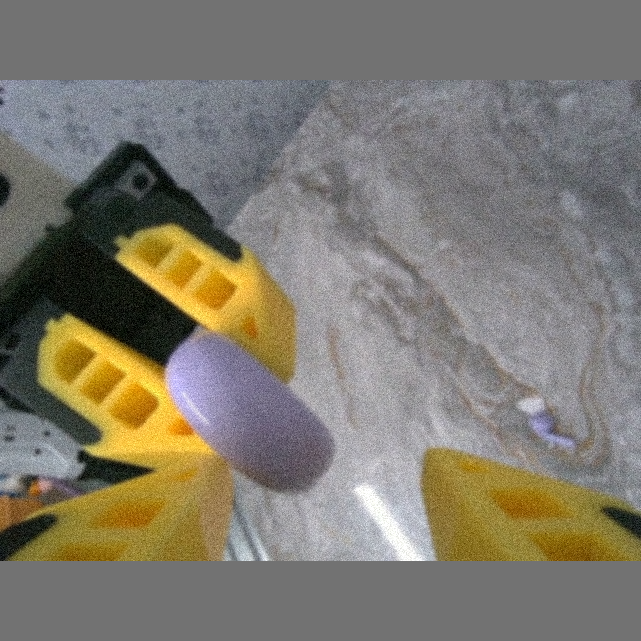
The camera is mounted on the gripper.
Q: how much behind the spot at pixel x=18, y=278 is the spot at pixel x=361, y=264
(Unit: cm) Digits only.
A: 33.9
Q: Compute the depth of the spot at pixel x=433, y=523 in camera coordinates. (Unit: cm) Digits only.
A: 8.6
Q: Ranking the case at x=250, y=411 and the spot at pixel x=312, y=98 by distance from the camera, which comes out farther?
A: spot at pixel x=312, y=98
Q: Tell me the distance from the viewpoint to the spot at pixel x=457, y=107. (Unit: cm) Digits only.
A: 44.6
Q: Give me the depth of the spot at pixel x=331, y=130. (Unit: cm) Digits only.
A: 57.5
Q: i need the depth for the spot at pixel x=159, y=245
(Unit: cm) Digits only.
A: 12.0
